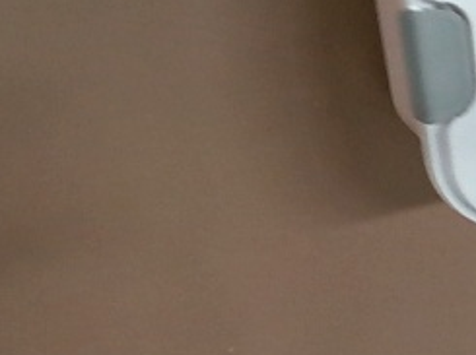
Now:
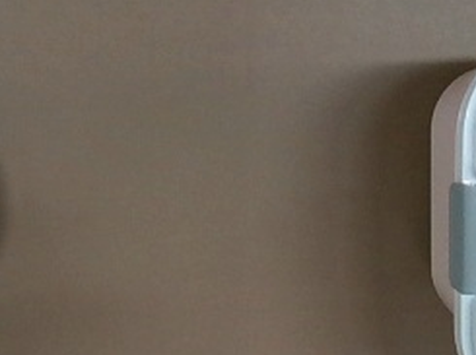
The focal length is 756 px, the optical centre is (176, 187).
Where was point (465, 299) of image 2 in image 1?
[430, 129]
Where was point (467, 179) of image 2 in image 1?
[414, 4]
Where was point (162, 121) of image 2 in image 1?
[85, 3]
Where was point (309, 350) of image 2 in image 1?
[286, 202]
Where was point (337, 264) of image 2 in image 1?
[297, 113]
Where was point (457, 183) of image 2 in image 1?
[404, 9]
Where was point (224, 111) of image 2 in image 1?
out of view
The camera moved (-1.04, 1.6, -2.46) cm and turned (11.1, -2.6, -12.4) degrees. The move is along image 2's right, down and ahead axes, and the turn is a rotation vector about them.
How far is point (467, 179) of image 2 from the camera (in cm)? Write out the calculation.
Match in image 1: (414, 4)
Lens distortion: small
Without the rotation = (414, 4) rotated by (-11.1, 2.6, 12.4) degrees = (465, 209)
Shift in y = 209 - 179 = 30 px
Pixels from centre = 209 - 187 = 22 px
Depth = (focal length * move down - pixels from centre * move ahead) / shift = (756 * 1.6 - 22 * (-2.46)) / 30 = (1209.6 - (-54.12)) / 30 = 1263.72 / 30 = 42.1 cm
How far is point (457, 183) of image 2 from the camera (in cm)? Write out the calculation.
Match in image 1: (404, 9)
Lens distortion: small
Without the rotation = (404, 9) rotated by (-11.1, 2.6, 12.4) degrees = (454, 212)
Shift in y = 212 - 183 = 29 px
Pixels from centre = 212 - 187 = 25 px
Depth = (focal length * move down - pixels from centre * move ahead) / shift = (756 * 1.6 - 25 * (-2.46)) / 29 = (1209.6 - (-61.5)) / 29 = 1271.1 / 29 = 43.8 cm
